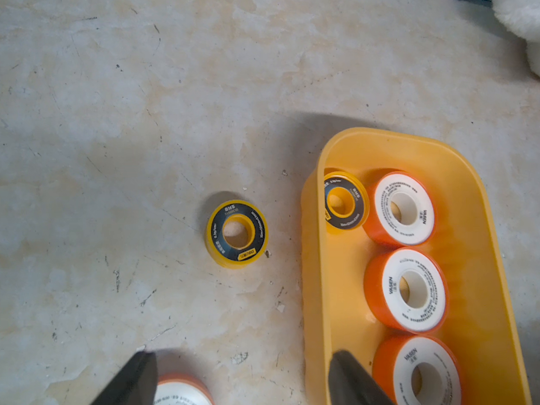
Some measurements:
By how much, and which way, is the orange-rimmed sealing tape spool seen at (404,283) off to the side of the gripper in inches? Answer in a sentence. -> The sideways correction needed to align the end effector with the orange-rimmed sealing tape spool seen at (404,283) is 6in to the right.
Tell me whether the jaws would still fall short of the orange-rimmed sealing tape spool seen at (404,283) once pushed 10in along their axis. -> nope
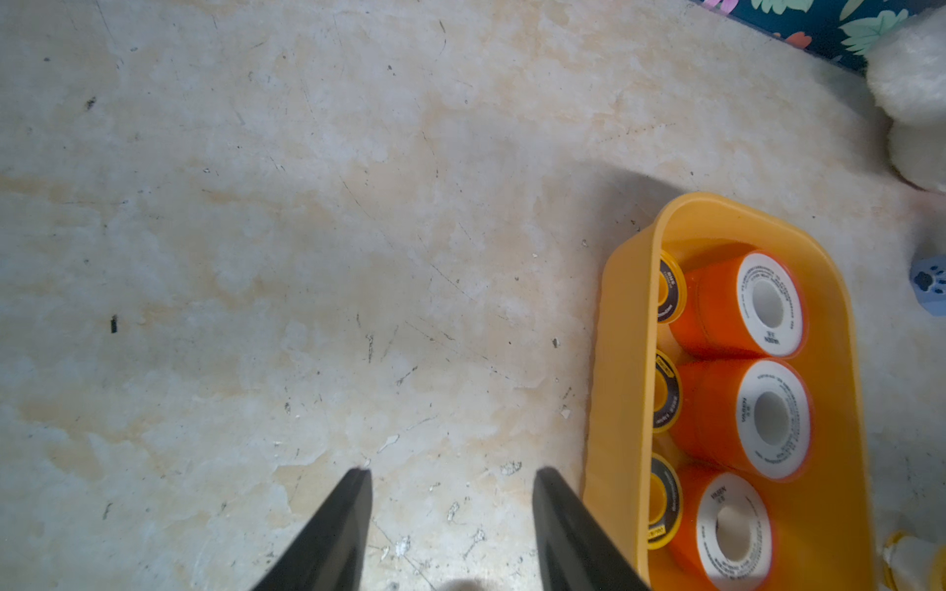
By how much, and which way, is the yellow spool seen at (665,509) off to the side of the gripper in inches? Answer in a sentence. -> The sideways correction needed to align the end effector with the yellow spool seen at (665,509) is 5in to the right.
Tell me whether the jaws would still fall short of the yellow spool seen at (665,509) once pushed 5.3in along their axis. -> nope
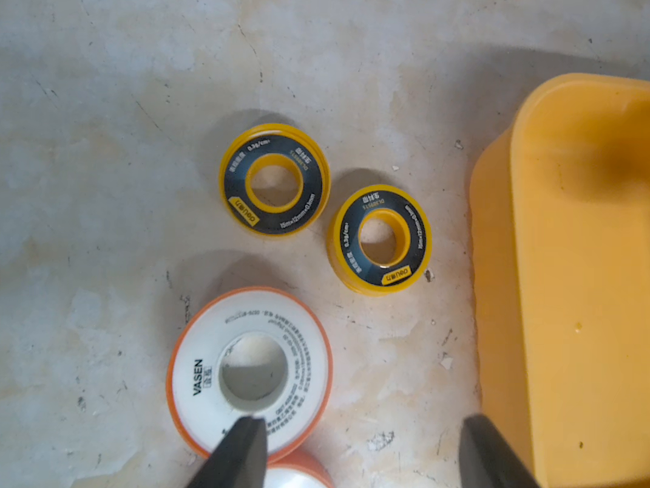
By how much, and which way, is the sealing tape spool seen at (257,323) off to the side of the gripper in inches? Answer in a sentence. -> The sideways correction needed to align the end effector with the sealing tape spool seen at (257,323) is 2in to the left.
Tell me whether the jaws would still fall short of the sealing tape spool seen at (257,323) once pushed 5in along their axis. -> nope
